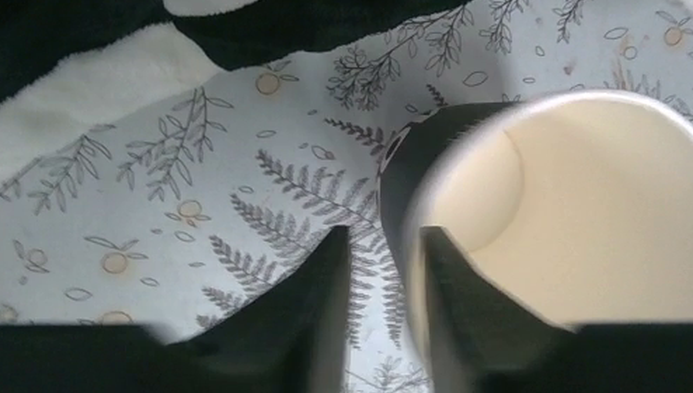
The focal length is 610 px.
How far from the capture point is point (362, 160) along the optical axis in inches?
9.56

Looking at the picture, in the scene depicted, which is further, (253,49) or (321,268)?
(253,49)

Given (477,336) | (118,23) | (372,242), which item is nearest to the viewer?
(477,336)

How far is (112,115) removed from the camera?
0.200 meters

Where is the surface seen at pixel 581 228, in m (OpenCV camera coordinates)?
(0.081, 0.011, 0.203)

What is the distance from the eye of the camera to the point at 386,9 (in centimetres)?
17.8

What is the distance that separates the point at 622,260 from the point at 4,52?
17.6 centimetres

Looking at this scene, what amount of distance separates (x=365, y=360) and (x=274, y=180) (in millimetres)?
87

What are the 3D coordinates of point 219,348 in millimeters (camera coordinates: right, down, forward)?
(-15, 18, 75)

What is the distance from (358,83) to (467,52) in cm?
4.7

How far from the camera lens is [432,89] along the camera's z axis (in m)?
0.240

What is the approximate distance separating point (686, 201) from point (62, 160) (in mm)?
207

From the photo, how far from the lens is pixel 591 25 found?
0.244 meters

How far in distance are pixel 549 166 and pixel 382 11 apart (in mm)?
88

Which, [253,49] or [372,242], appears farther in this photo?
[372,242]

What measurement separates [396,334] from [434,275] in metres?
0.153

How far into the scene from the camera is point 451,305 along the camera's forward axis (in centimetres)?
9.4

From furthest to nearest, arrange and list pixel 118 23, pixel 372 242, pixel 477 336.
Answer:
pixel 372 242 > pixel 118 23 > pixel 477 336

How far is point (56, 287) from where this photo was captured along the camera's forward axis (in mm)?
235

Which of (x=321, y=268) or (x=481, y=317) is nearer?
(x=481, y=317)

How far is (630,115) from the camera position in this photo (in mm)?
153

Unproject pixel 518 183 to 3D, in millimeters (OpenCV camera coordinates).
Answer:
(69, -5, 236)

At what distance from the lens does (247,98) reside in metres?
0.230
